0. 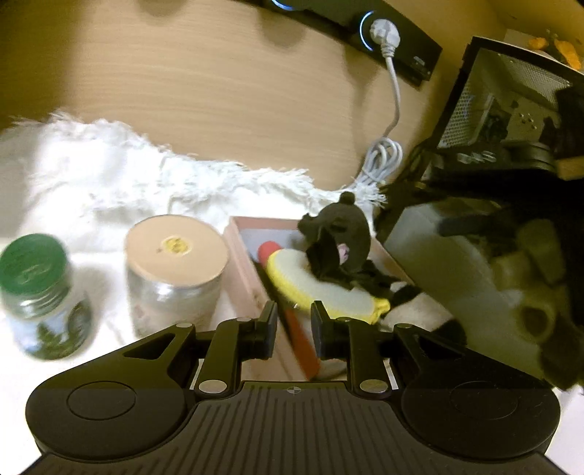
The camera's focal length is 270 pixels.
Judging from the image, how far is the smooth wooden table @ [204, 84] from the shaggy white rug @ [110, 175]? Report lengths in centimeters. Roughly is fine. 15 centimeters
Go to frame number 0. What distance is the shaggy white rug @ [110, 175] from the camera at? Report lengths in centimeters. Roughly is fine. 23 centimeters
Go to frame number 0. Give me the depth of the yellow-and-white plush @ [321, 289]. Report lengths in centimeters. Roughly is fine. 21 centimeters
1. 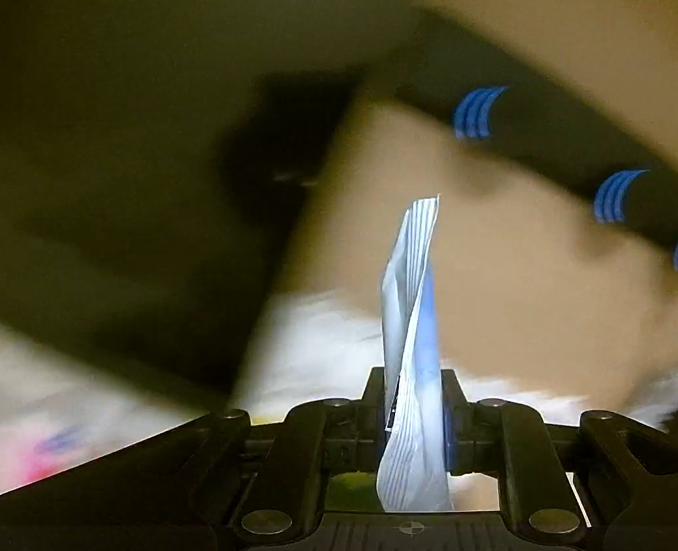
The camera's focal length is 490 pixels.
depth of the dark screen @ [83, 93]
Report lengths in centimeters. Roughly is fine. 23 centimeters
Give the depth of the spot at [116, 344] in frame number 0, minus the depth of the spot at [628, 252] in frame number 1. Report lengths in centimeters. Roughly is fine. -24 centimeters
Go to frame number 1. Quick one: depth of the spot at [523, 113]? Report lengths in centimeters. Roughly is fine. 36 centimeters
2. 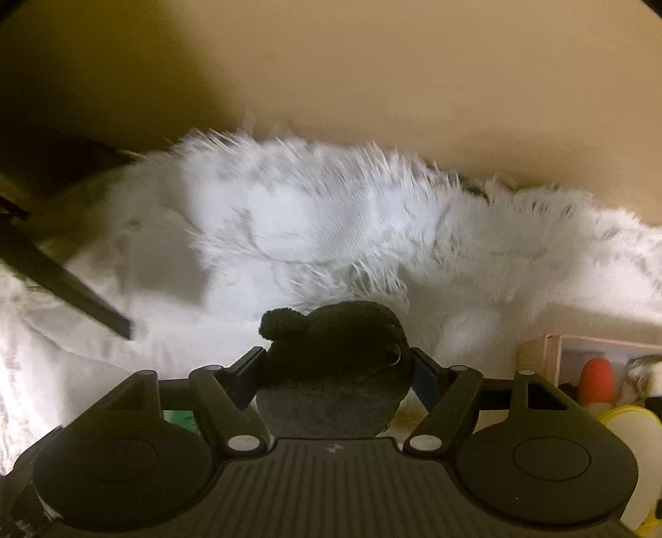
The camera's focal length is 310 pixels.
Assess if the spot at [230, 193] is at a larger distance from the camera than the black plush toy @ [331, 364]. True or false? true
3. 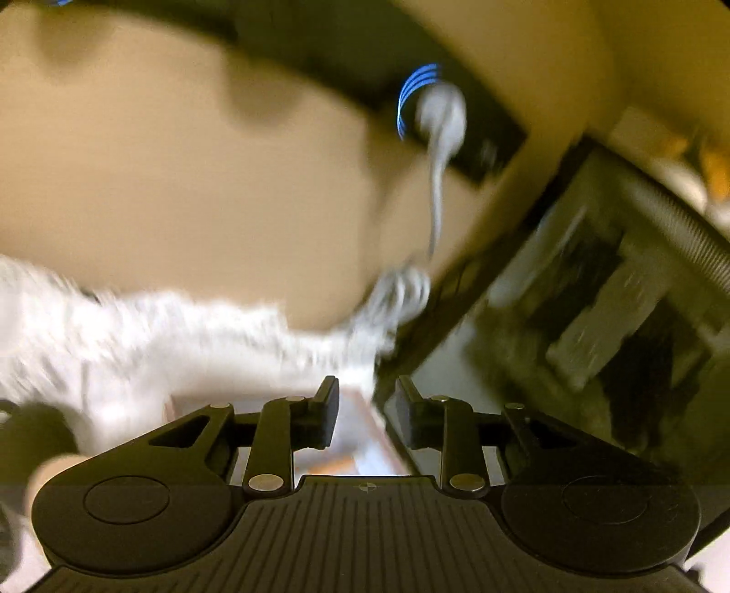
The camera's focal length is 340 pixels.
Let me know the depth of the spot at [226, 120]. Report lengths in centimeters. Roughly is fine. 19 centimeters
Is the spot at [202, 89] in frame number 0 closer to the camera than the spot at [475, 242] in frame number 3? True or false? true
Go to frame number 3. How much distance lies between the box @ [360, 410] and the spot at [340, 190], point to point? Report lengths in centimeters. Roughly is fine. 21 centimeters
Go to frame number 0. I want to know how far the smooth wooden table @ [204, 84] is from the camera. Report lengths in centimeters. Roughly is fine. 26 centimeters
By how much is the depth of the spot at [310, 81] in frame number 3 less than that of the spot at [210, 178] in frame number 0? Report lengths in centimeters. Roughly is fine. 11 centimeters
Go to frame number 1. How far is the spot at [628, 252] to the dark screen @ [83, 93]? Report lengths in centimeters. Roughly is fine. 48 centimeters
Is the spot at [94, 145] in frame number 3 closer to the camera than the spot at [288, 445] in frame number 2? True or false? false
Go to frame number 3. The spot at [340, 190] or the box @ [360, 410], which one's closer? the spot at [340, 190]
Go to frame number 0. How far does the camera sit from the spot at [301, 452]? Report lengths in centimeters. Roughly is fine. 4 centimeters
